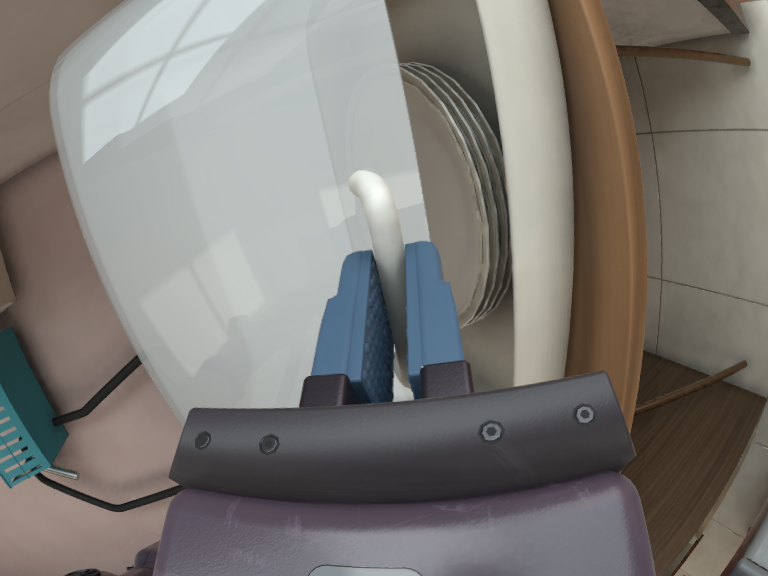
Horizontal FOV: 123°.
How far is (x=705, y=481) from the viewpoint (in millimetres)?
446

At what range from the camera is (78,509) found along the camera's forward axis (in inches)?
17.93

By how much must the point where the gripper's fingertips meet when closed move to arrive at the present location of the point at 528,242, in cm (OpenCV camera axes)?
(6.3, -2.1, 2.7)

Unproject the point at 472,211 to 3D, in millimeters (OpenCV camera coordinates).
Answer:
(51, -44, 200)

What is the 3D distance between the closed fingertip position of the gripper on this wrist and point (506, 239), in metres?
0.087

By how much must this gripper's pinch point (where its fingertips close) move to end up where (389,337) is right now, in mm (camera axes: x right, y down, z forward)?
(-4, 18, -6)

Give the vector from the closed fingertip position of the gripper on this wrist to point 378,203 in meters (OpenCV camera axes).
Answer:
(-0.007, -0.025, -0.025)

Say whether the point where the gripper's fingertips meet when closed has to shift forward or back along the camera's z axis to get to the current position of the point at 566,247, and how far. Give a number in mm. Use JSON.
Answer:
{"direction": "forward", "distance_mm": 41}

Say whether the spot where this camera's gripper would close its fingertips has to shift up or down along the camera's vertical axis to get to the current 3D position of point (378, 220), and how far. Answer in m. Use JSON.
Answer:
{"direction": "up", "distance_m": 0.020}

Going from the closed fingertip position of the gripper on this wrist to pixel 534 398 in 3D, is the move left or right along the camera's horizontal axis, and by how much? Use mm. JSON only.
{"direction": "right", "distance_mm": 22}

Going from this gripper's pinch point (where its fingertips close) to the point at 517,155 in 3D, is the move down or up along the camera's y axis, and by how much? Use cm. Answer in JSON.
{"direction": "up", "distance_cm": 5.7}

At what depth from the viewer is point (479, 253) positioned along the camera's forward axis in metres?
0.194

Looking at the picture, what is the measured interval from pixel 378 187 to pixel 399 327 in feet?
0.158

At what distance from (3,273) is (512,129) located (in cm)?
68.0

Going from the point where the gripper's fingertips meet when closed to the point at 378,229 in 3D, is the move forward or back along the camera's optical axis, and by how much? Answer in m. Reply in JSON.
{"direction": "back", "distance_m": 0.023}

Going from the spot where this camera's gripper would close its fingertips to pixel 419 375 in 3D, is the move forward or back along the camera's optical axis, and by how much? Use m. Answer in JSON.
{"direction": "back", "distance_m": 0.052}

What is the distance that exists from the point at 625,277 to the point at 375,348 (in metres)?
0.138

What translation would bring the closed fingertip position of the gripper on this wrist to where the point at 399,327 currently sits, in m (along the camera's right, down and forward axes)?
(0.000, 0.014, -0.007)

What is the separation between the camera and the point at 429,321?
89 millimetres

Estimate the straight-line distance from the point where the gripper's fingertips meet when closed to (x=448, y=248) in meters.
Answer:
0.127
